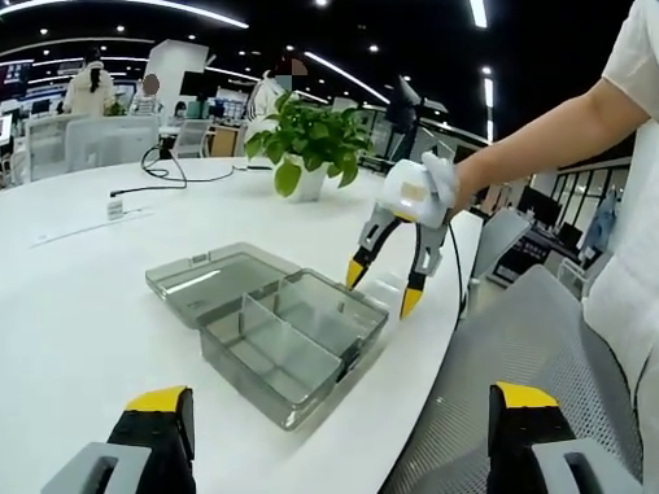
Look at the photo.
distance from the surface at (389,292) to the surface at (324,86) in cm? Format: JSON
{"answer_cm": 594.9}
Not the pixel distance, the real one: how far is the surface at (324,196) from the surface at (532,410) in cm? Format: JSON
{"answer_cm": 88.5}
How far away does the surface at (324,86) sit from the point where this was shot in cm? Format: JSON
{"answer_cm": 518.7}
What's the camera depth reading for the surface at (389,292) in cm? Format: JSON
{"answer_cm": 43.0}
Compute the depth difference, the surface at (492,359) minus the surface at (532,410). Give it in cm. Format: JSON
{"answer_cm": 17.7}
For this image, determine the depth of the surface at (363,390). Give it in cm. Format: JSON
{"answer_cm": 23.6}
